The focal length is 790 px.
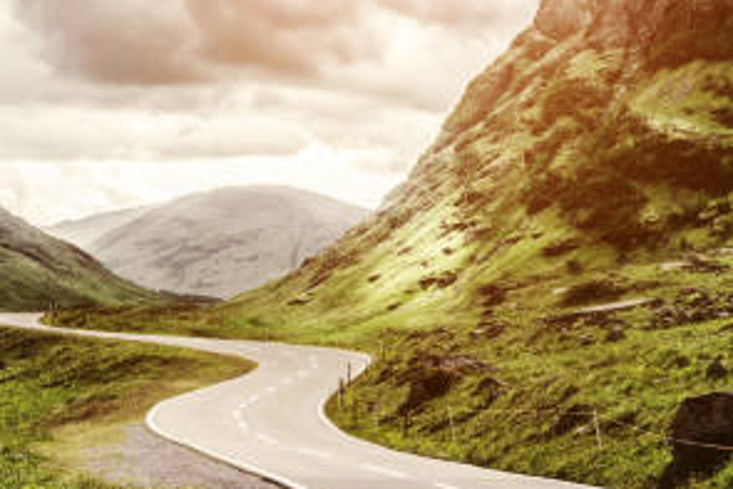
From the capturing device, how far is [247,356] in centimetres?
6979

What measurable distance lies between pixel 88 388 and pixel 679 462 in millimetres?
40959

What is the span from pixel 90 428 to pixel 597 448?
80.0 feet

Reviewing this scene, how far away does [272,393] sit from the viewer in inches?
1926

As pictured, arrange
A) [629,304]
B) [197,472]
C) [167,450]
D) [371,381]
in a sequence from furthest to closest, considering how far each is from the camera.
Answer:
[629,304] > [371,381] > [167,450] > [197,472]

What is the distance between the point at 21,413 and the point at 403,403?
2129cm

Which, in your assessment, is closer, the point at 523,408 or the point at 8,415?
the point at 523,408

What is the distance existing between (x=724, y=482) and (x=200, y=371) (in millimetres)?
42886

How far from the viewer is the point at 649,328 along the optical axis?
1849 inches

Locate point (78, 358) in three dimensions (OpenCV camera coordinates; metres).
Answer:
(-21.04, 8.47, 60.47)

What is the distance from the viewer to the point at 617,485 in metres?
22.8

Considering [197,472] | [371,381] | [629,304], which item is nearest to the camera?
[197,472]

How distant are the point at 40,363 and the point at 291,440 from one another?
35250 millimetres

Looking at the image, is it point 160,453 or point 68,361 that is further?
point 68,361

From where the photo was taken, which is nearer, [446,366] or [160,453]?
[160,453]

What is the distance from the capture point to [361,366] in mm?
65229

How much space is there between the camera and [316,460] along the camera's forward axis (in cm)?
2825

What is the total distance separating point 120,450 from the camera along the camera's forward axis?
30.1 meters

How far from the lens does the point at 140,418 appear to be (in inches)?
1571

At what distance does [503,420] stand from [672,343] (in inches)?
482

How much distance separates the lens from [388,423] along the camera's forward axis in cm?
3820

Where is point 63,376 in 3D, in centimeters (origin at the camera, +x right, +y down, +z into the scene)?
(-2080, 917, 5693)

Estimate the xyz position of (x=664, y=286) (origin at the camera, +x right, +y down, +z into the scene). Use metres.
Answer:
(26.26, 3.76, 66.76)
